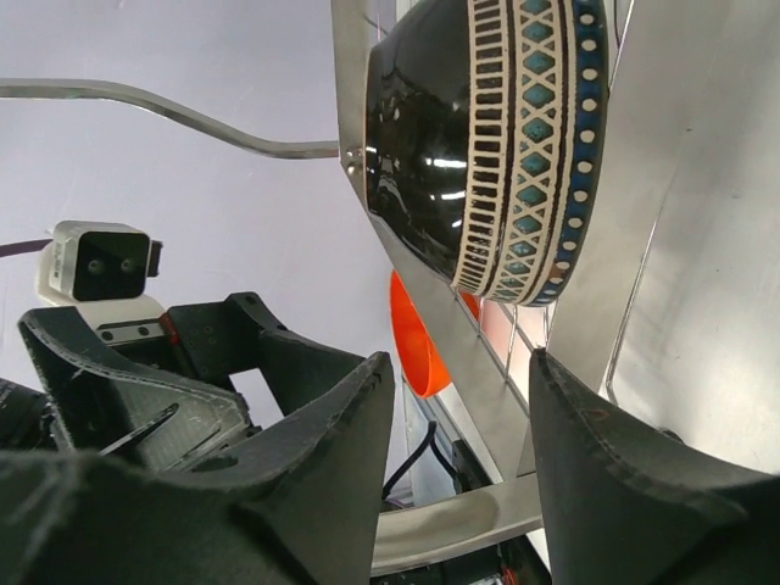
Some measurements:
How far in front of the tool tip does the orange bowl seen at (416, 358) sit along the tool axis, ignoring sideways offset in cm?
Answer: 17.2 cm along the approach axis.
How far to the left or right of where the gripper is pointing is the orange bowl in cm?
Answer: My estimate is 4.2 cm to the left.
